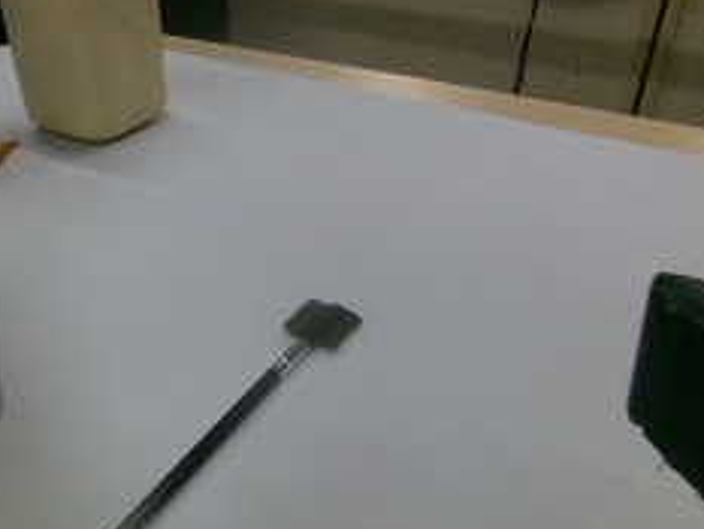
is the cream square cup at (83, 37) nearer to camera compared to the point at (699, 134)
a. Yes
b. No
a
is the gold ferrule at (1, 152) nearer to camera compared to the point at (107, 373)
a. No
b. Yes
a
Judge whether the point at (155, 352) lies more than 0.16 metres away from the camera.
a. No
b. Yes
b
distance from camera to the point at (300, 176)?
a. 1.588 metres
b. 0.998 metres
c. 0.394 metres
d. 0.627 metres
c
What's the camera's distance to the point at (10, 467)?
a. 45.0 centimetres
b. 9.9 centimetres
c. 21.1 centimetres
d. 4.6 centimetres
c
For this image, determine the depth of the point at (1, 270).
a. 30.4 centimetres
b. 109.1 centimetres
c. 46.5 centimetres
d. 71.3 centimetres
a
